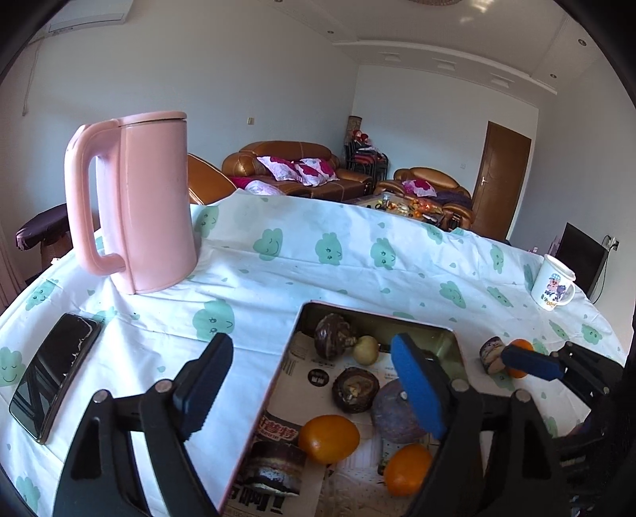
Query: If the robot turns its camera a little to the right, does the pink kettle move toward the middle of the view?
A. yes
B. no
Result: B.
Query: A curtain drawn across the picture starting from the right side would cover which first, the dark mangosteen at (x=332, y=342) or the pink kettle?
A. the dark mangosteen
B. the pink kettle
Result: A.
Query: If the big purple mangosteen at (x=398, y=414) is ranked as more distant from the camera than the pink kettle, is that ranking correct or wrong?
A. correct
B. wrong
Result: B.
